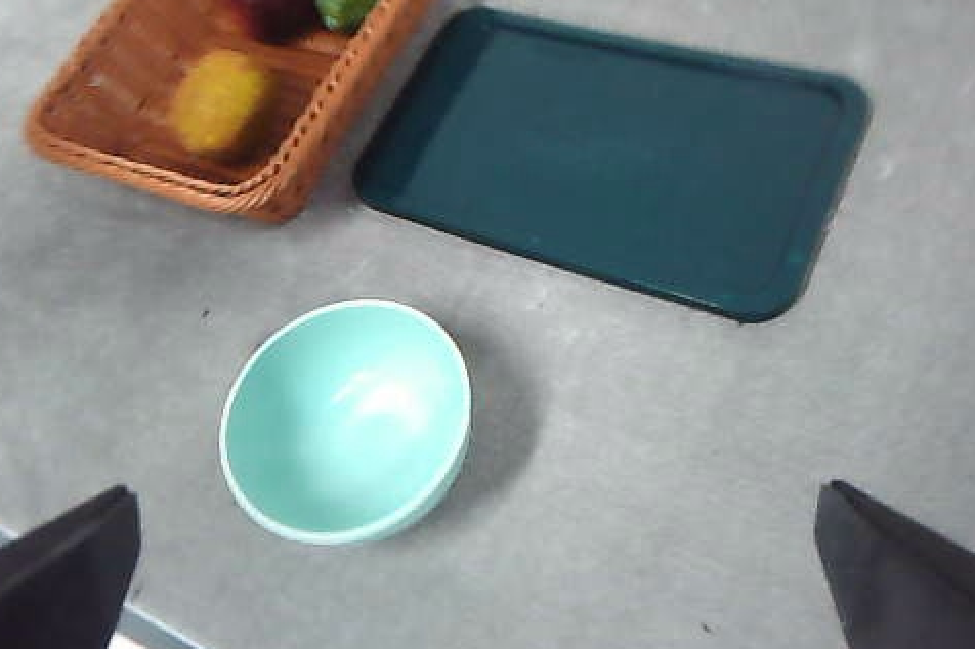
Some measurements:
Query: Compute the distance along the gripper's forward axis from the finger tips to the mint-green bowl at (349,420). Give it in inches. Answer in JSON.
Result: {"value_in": 12.6}
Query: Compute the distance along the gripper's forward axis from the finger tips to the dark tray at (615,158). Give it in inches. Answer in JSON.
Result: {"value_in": 16.3}
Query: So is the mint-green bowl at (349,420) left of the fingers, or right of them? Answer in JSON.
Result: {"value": "left"}
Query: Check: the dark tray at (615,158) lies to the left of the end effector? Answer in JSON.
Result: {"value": false}
